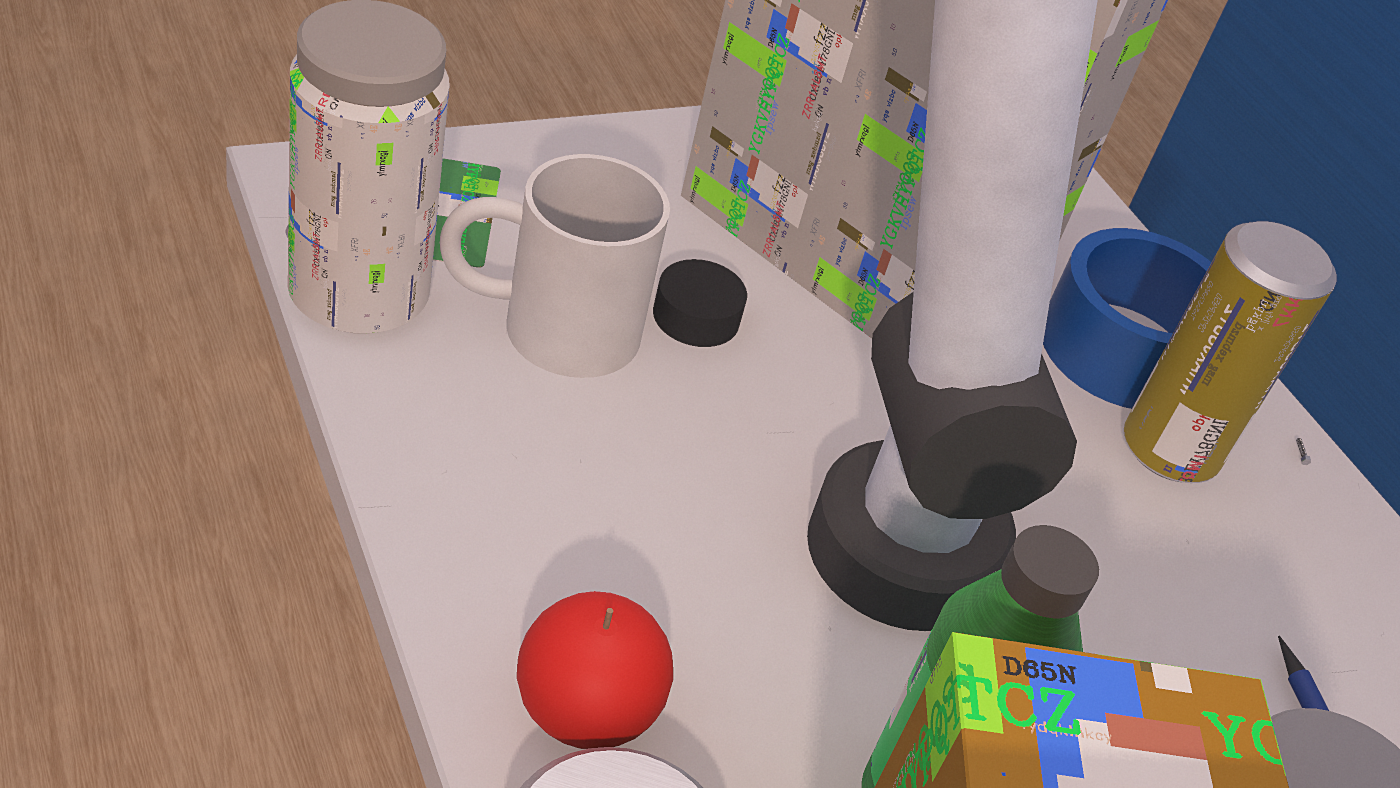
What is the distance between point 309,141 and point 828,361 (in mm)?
285

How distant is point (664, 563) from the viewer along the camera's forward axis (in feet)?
2.295

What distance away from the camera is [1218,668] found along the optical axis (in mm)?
718

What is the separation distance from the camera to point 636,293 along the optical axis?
2.451ft

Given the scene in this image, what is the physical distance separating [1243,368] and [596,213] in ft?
1.045

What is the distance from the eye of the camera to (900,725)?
59.5 centimetres

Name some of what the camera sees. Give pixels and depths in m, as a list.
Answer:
- mug (565, 275): 0.728 m
- can (1228, 350): 0.737 m

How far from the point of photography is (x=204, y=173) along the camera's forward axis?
176.4cm

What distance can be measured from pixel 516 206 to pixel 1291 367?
24.26 inches

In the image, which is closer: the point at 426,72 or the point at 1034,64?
the point at 1034,64

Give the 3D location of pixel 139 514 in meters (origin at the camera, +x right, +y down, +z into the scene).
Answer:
(-0.503, 0.108, 1.418)

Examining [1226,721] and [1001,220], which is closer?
[1226,721]

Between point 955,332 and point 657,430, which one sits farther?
point 657,430

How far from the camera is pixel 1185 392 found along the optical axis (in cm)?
76.3

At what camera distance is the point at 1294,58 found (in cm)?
105.2

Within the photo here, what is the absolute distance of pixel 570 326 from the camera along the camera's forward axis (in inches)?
29.46

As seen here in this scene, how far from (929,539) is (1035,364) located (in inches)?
3.93

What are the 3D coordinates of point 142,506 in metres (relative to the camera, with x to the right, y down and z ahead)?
(-0.503, 0.101, 1.424)
